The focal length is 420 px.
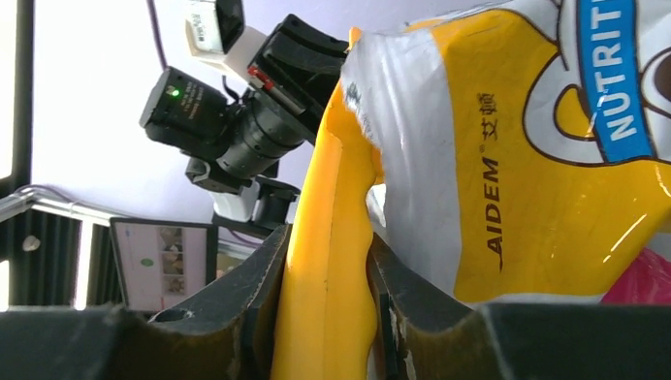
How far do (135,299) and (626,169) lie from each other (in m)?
0.945

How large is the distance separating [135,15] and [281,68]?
660 millimetres

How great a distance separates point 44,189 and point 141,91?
0.319m

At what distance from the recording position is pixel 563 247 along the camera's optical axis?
149 millimetres

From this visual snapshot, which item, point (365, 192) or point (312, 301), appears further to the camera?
point (365, 192)

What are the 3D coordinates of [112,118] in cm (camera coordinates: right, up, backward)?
(-46.1, 14.8, -86.1)

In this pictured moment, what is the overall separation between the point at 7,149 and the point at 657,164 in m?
2.548

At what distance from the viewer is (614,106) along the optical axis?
5.87 inches

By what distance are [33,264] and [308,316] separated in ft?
10.179

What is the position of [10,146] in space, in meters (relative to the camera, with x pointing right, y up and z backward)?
(-1.599, 0.213, -2.032)

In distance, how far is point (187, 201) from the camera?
0.918m

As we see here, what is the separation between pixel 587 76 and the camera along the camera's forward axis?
0.150 m

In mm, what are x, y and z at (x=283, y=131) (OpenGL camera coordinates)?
(-42, 47, -336)

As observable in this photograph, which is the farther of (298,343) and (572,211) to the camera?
(572,211)

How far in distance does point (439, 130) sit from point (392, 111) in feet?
0.060

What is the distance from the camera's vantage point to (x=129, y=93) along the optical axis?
2.774ft

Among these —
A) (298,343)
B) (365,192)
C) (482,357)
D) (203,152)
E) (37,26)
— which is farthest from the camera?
(37,26)

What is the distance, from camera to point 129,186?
0.908 metres

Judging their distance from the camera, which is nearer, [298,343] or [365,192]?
[298,343]

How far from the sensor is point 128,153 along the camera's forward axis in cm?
88.4

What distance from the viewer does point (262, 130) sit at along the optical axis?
13.53 inches

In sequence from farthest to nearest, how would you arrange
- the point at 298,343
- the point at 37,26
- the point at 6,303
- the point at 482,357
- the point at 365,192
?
the point at 6,303, the point at 37,26, the point at 365,192, the point at 298,343, the point at 482,357

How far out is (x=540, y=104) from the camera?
0.150 metres
